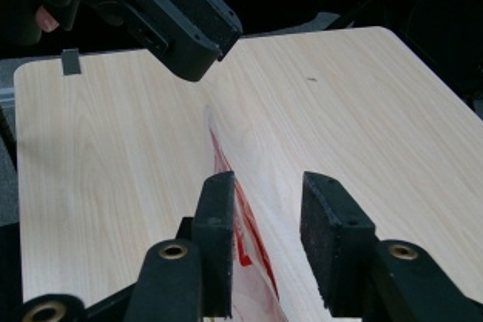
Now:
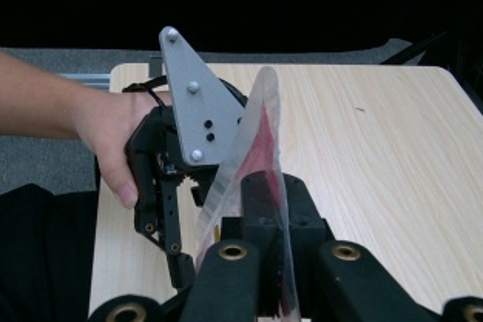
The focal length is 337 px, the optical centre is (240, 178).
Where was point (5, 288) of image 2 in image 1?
out of view
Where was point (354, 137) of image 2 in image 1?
[311, 110]
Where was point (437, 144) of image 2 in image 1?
[395, 104]
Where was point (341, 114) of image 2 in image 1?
[293, 87]
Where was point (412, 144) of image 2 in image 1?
[371, 107]
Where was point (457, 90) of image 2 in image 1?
[402, 47]
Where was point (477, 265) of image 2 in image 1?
[462, 223]
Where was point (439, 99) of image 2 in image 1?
[386, 58]
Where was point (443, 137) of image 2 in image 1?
[400, 96]
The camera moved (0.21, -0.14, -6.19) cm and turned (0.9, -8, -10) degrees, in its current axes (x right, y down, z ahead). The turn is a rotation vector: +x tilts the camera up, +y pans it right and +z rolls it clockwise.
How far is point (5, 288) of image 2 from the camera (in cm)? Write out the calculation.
Match in image 1: out of view, so can't triangulate
Depth by eye ≈ 37.6 cm
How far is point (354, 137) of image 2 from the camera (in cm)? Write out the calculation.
Match in image 1: (311, 110)
Lens distortion: small
With the camera's turn undone = (311, 110) rotated by (-0.9, 8, 10) degrees = (372, 131)
Parallax in x = 372 - 354 = 18 px
Pixels from centre = 372 - 240 = 132 px
Depth = (focal length * move right - pixels from centre * move ahead) / parallax = (337 * 0.21 - 132 * (-6.19)) / 18 = (70.77 - (-817.08)) / 18 = 887.85 / 18 = 49.3 cm
